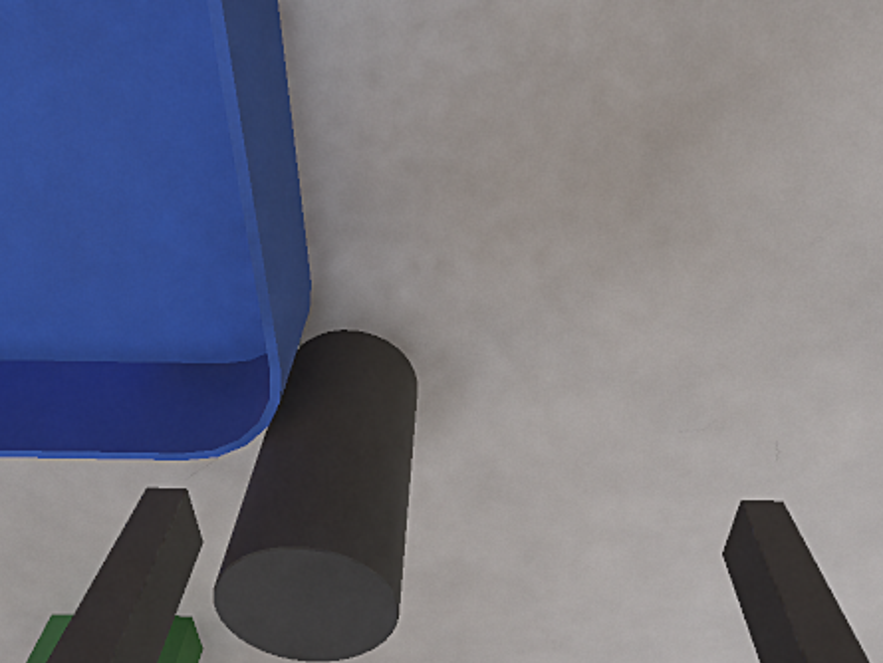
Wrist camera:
whats the distance to the cylinder at (326,507) from the gripper fingers
Use centimetres.
5.8 cm
whats the distance to the spot at (280,173) from the gripper fingers
Use centimetres.
10.5 cm
whats the distance to the spot at (56,165) from the gripper fingers
Use centimetres.
15.5 cm
whats the distance to the spot at (848,467) from the gripper fingers
Use centimetres.
20.0 cm
